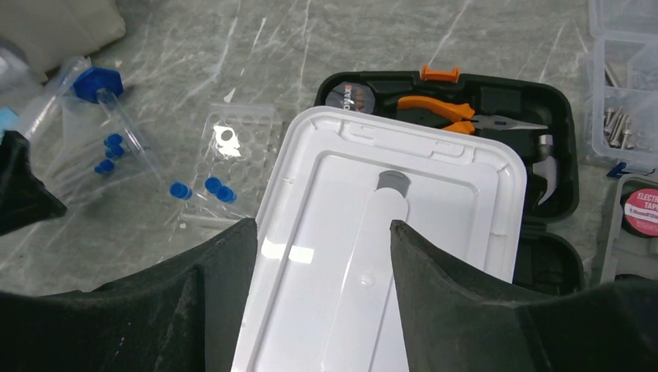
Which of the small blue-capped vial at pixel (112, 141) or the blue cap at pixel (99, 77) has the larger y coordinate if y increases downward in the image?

the small blue-capped vial

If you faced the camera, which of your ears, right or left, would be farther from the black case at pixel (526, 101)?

right

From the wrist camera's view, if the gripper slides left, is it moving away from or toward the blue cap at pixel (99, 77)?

toward

